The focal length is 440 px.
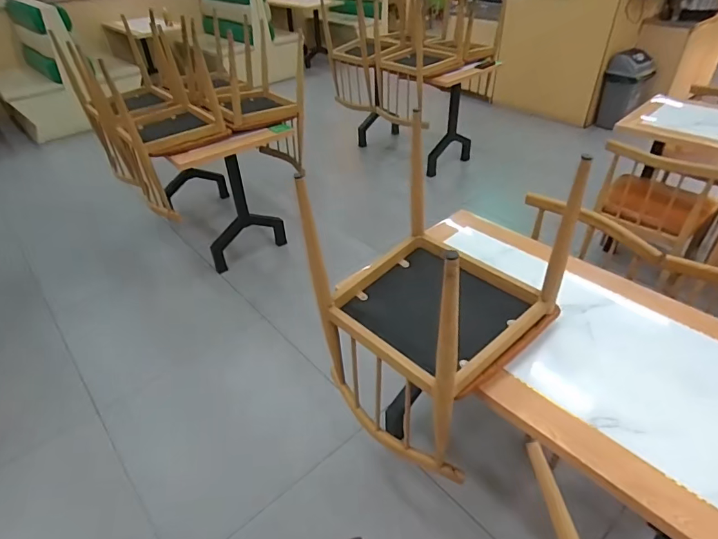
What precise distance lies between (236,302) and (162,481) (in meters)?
0.784

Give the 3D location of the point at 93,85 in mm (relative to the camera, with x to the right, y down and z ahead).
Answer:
(-1198, -829, 1988)

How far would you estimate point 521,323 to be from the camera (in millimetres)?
1004

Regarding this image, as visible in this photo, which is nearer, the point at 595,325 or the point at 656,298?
the point at 595,325

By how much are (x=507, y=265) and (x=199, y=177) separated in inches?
82.66

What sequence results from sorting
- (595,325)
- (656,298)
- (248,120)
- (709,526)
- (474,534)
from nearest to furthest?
(709,526) → (595,325) → (656,298) → (474,534) → (248,120)

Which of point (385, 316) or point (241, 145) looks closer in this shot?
point (385, 316)

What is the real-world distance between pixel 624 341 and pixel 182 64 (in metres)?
2.289

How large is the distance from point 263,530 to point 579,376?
3.679ft

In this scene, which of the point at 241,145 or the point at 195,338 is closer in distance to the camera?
the point at 195,338

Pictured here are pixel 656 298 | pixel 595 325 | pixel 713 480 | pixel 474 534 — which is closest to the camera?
pixel 713 480

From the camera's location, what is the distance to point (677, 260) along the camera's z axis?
1250mm

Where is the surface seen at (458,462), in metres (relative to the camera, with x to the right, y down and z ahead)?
(0.315, 0.611, 1.395)

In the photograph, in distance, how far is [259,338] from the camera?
1.971m

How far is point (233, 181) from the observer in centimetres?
216.1

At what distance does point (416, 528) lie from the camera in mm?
1385

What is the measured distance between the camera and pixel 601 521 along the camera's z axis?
4.528 feet

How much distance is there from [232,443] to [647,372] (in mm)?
1379

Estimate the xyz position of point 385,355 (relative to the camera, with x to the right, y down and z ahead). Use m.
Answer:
(0.058, 0.191, 0.978)

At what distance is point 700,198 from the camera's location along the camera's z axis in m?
1.842

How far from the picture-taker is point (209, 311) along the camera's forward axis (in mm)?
1948

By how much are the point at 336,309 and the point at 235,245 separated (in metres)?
1.506

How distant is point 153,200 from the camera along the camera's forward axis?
2058mm
